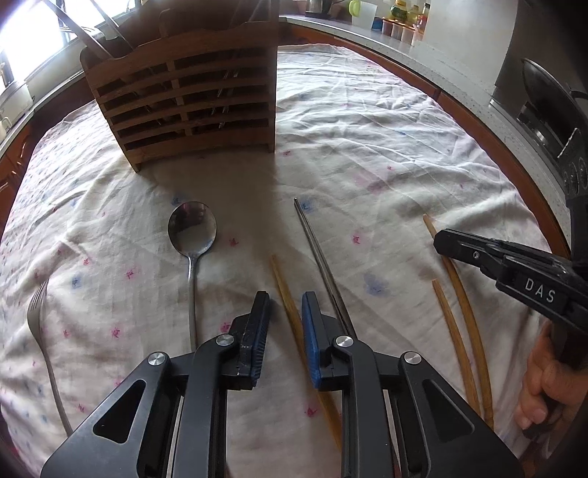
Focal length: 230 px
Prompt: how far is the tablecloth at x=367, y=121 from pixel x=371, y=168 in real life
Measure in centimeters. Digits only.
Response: 8.9

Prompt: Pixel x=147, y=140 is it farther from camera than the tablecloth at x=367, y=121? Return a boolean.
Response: false

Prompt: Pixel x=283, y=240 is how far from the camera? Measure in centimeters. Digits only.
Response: 14.8

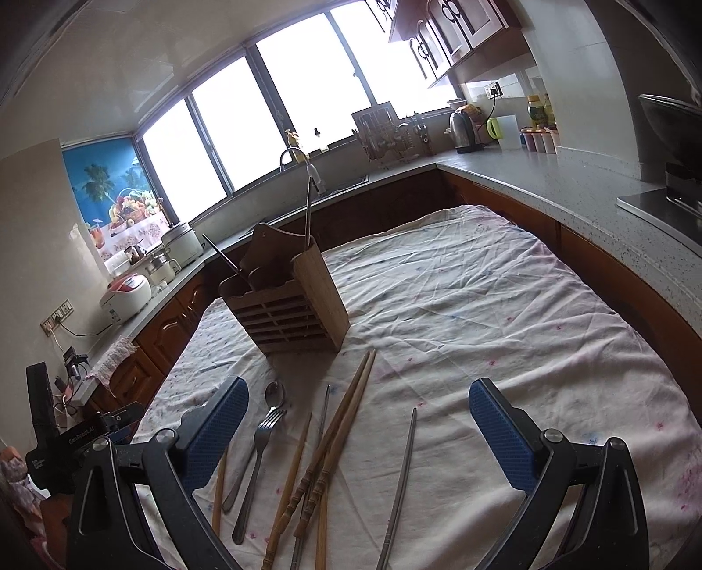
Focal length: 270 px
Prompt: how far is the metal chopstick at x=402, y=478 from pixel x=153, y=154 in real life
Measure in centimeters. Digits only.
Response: 291.8

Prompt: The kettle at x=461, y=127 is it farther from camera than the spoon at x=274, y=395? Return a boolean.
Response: true

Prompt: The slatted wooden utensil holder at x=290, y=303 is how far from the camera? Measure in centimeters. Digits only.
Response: 33.4

